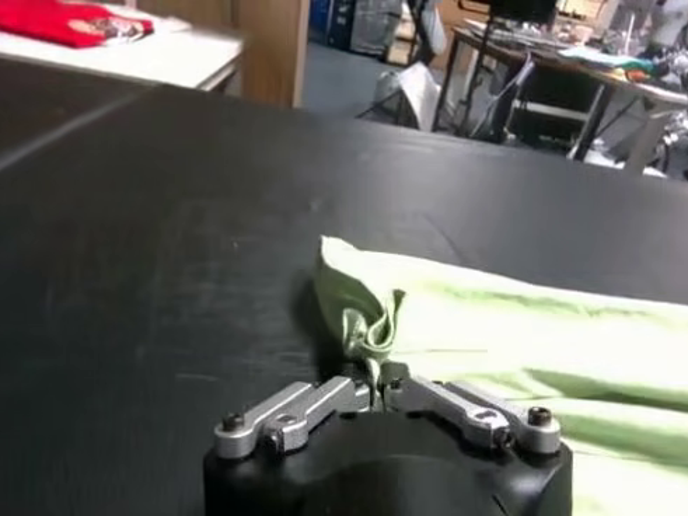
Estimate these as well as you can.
Estimate how far the point at x=482, y=283 lies from the point at x=527, y=397 in the physical scene.
A. 7.4 cm B. 5.1 cm C. 10.6 cm D. 3.6 cm
Answer: A
Estimate the distance from the camera to the point at x=114, y=97.
A. 84.6 cm B. 139.1 cm C. 51.4 cm
Answer: C
what depth is the point at x=44, y=354 at
A. 21.1 cm B. 12.9 cm
Answer: A
